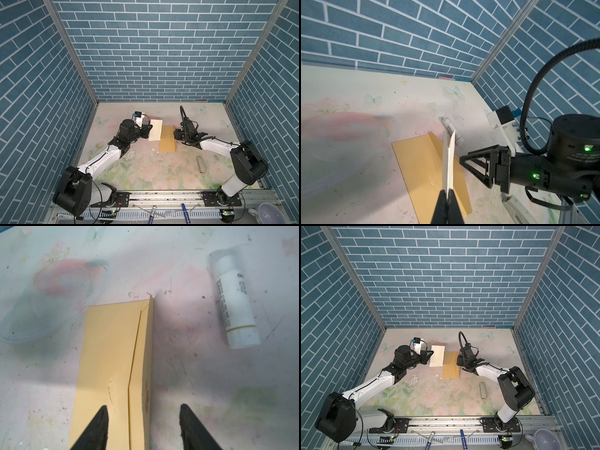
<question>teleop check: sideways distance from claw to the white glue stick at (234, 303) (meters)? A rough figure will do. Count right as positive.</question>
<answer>0.09</answer>
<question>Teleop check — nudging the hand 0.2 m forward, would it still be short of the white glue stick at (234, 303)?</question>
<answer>No.</answer>
